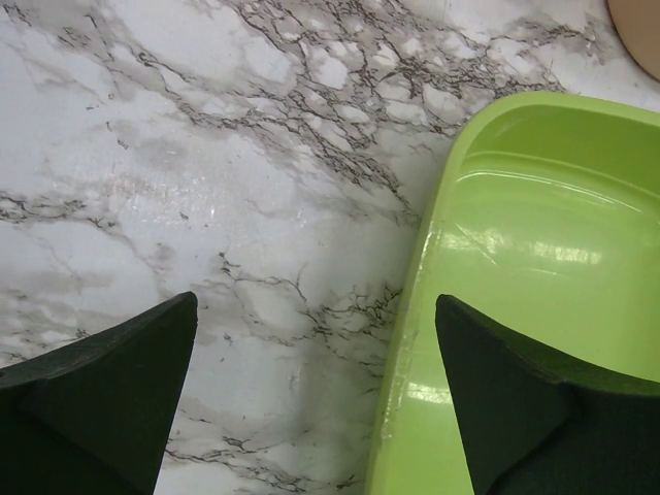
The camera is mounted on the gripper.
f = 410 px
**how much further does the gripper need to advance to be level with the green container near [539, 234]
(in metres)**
approx. 0.130 m

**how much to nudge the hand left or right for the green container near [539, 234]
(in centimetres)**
right: 16.8 cm

